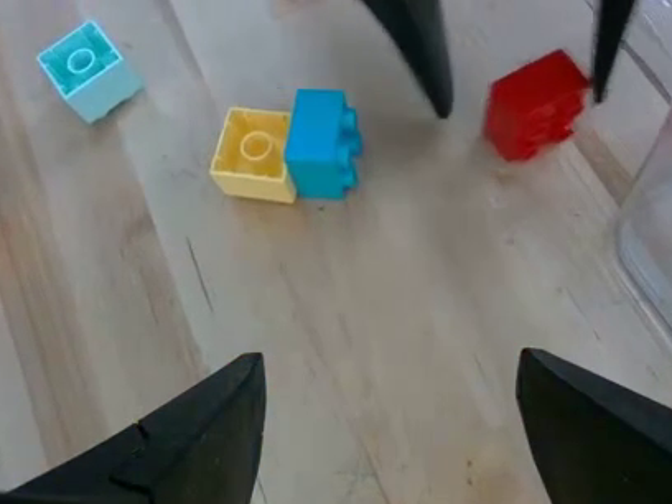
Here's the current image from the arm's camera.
- From the camera's view, which side of the blue block located at (320, 142) should you push, right or left, to slide it away from the pale teal block located at (88, 70)?
A: right
B: left
- B
- Drawing a vertical divider line midway between the pale teal block located at (88, 70) and the blue block located at (320, 142), which side of it is the pale teal block located at (88, 70) on, right or left?
A: right
B: left
- B
